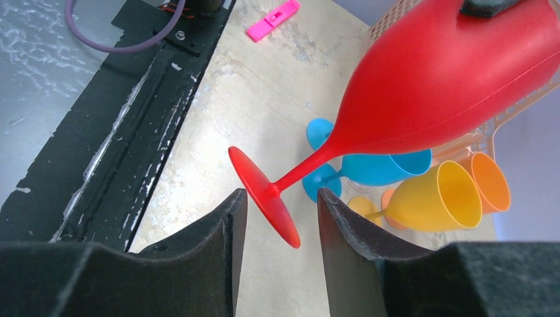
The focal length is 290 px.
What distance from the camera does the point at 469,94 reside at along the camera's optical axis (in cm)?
13.9

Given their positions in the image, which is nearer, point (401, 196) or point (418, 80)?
point (418, 80)

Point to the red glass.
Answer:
[267,198]

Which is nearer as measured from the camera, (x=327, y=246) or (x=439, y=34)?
(x=327, y=246)

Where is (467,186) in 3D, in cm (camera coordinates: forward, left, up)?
(36.5, -23.4, -3.0)

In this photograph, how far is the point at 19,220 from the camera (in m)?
0.26

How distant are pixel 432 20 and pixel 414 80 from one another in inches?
1.18

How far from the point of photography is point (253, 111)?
0.45 meters

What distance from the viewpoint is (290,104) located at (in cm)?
49.1

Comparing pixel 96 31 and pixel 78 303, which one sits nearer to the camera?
pixel 78 303

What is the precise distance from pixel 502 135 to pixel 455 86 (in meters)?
0.78

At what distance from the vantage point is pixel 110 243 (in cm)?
29.3

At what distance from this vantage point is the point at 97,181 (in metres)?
0.31

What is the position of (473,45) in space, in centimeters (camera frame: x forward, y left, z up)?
(13.3, -8.8, 5.5)

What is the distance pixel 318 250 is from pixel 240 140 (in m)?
0.19

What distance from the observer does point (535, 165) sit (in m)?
0.65

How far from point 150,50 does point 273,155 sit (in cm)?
22.4

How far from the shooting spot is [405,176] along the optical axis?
0.32 meters
